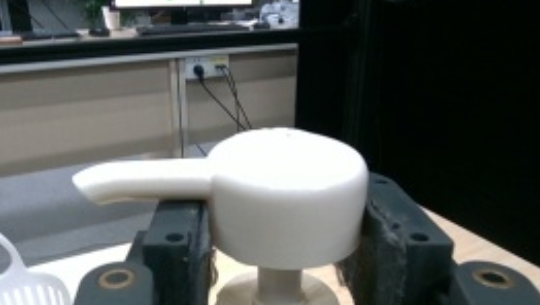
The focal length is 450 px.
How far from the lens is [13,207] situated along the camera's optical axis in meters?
1.946

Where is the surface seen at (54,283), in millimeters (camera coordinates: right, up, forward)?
(-146, -89, 288)

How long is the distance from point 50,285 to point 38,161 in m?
1.364

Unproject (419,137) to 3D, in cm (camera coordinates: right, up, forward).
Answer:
(44.7, 4.5, 137.7)

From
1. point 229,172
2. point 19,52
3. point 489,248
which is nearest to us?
point 229,172

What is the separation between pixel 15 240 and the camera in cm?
167.8

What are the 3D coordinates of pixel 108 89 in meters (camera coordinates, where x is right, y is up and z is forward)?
(-0.564, 0.219, 1.527)

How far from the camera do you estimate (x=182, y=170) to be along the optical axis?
0.090 metres

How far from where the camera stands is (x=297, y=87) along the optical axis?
144.9cm

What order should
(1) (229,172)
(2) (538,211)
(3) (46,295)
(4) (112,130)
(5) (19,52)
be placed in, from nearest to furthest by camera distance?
(1) (229,172) → (3) (46,295) → (5) (19,52) → (2) (538,211) → (4) (112,130)

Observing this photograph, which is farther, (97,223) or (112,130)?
(97,223)

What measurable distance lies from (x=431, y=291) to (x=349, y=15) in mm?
1386

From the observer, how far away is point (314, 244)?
0.085 m

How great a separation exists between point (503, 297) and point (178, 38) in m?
1.117

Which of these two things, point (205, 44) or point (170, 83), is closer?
point (205, 44)

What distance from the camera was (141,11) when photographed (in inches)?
70.17

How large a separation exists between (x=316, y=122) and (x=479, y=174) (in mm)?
514

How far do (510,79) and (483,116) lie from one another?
4.48 inches

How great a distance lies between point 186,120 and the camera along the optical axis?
168.9cm

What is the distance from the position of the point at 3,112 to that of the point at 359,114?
3.740ft

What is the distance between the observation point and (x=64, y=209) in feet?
6.378

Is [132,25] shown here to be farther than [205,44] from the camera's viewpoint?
Yes

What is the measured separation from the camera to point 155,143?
169.6cm
